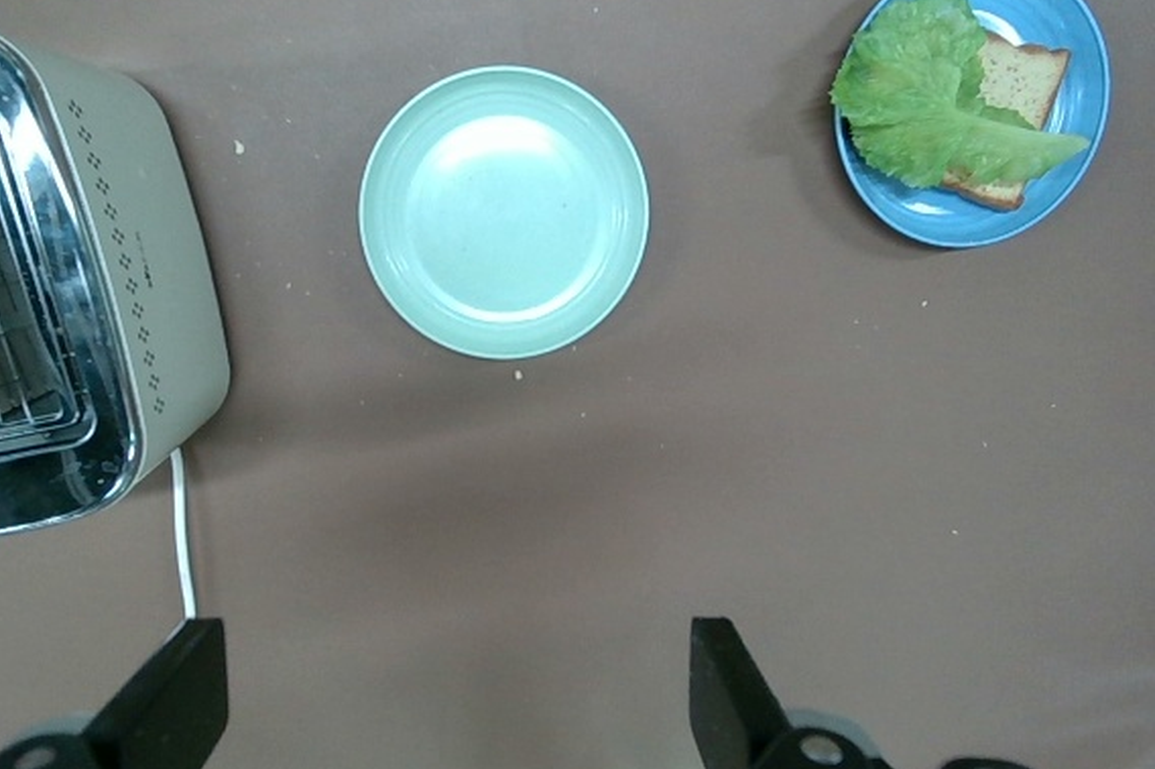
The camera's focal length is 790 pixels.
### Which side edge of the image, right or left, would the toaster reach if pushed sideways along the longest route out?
right

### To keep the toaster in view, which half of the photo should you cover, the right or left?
right

